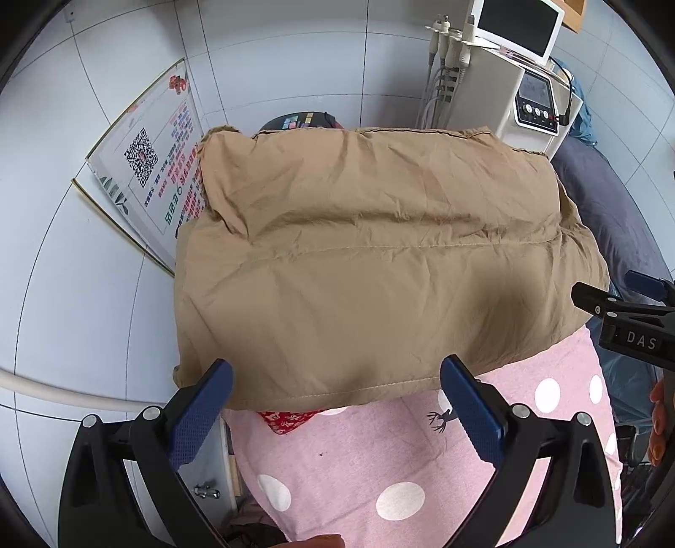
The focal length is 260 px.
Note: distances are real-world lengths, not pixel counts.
distance from the spot at (279, 463) to the spot at (419, 469): 20.1 cm
the spot at (214, 331) camera depth: 19.0 cm
camera range gap the spot at (279, 463) over the spot at (336, 400): 10.1 cm
